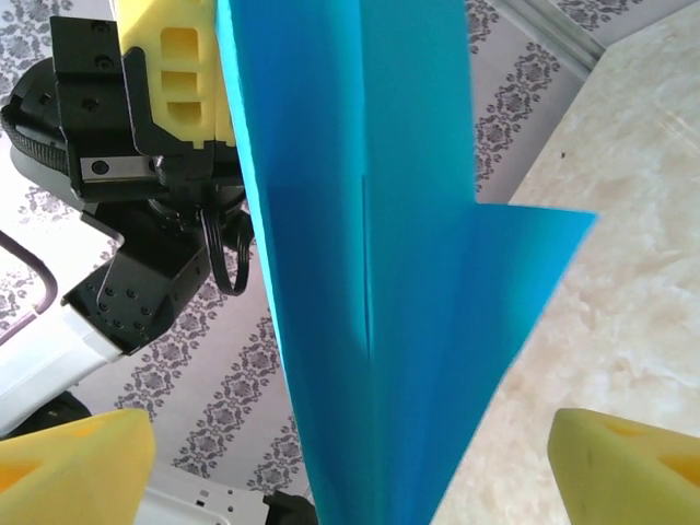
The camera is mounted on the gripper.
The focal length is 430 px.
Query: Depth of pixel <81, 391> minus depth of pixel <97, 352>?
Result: 39.0 centimetres.
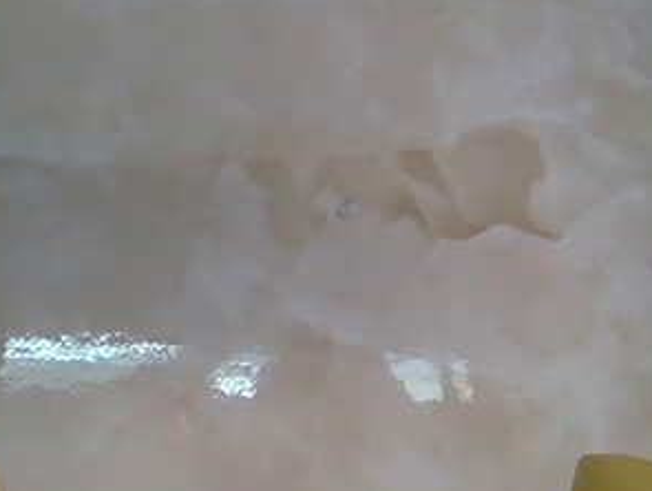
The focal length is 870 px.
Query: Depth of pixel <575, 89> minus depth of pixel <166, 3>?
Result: 4.3 centimetres.
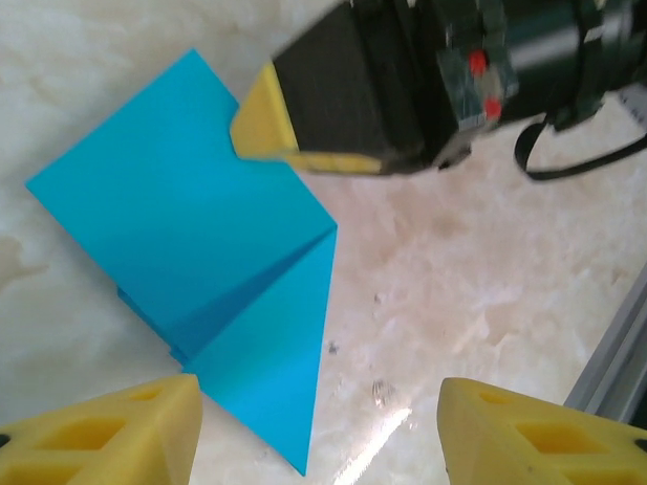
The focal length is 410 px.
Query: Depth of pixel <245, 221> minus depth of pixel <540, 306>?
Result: -14.1 centimetres.
